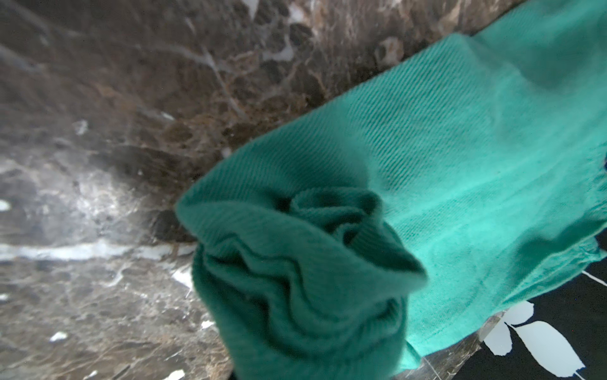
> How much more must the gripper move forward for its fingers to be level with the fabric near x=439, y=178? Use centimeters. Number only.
3.3
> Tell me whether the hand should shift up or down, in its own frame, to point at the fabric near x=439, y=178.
up
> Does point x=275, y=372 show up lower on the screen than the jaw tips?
yes
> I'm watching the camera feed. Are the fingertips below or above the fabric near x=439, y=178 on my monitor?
below
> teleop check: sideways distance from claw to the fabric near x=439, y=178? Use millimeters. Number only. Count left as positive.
-69
